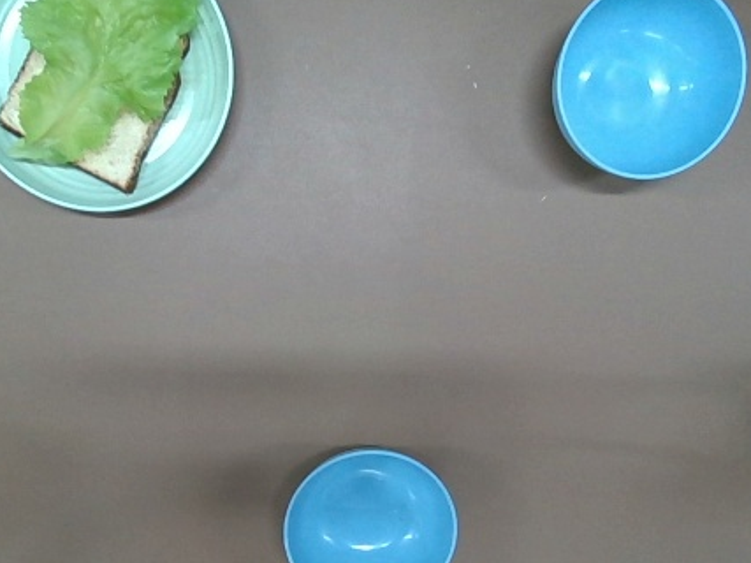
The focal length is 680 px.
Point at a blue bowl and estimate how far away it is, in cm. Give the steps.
Pixel: (651, 71)
Opposite edges: (568, 35), (733, 117)
Size in the image = √((733 - 568)² + (117 - 35)²) = 184 px
True size ≈ 13.3 cm
Distance = focal length × true size / size in the image = 680 × 13.3 / 184 = 49.2 cm
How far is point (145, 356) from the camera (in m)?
0.546
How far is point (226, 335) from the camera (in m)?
0.544
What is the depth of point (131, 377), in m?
0.549
